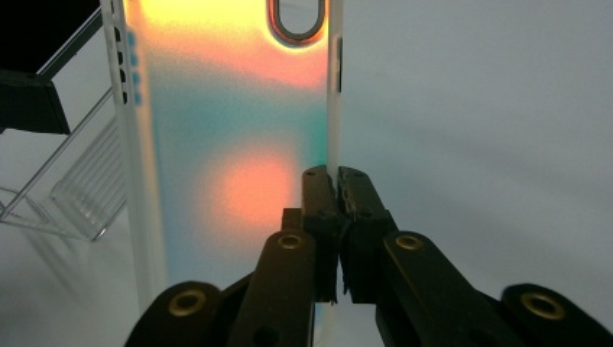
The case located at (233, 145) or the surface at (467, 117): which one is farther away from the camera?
surface at (467, 117)

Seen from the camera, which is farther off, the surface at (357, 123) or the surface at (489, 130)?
surface at (357, 123)

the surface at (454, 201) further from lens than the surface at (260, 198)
Yes

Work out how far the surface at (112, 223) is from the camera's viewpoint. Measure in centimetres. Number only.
26.6

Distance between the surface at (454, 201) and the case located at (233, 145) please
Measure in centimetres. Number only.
15.2

